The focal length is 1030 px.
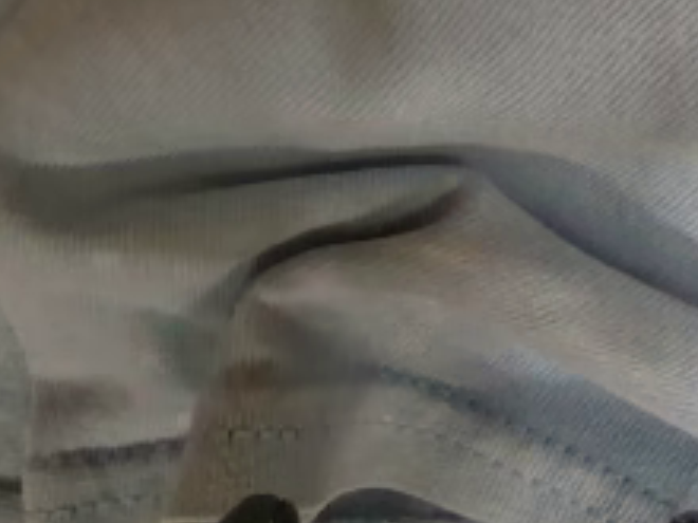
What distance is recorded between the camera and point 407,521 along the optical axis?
5.52 inches

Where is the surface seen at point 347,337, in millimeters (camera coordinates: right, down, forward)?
(0, 9, 124)

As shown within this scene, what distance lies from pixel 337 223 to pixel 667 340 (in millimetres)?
40

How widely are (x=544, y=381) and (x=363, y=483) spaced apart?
0.026 meters

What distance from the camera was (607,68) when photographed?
10.2cm

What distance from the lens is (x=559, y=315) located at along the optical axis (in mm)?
117

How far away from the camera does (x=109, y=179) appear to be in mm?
120

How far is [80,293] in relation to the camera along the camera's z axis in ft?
0.416

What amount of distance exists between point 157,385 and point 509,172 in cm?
5.2

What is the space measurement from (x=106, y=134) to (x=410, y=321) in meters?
0.040

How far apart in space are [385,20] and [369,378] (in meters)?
0.045

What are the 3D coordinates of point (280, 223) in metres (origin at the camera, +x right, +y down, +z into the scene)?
(-0.007, -0.004, 0.119)

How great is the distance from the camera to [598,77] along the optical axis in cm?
10.3

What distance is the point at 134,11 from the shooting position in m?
0.111

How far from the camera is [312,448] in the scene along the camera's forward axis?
0.126 metres

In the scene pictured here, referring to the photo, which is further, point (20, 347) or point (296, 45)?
point (20, 347)

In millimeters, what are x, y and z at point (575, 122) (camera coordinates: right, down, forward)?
(24, -15, 107)

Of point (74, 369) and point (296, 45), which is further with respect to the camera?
point (74, 369)

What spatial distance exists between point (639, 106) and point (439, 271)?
0.029 m

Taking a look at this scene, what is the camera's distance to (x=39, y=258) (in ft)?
0.406
